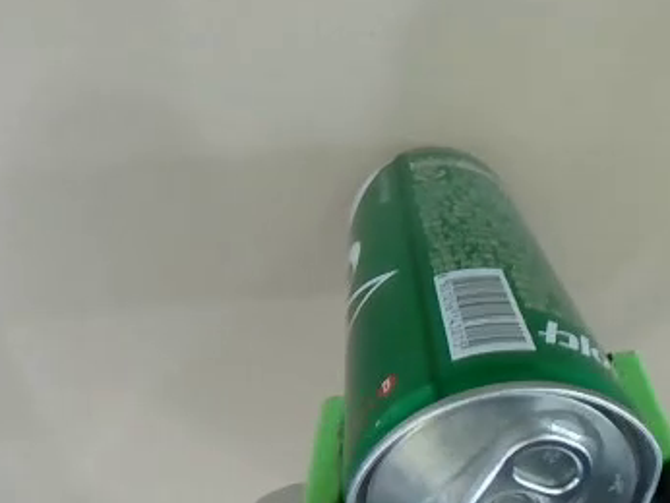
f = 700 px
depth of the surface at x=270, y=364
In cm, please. Approximately 26.5 centimeters.
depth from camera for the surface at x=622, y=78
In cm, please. I'd estimate 20.4 centimeters.
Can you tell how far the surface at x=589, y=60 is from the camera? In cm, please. 20.3 centimeters, roughly.
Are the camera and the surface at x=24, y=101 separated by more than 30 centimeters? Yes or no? No
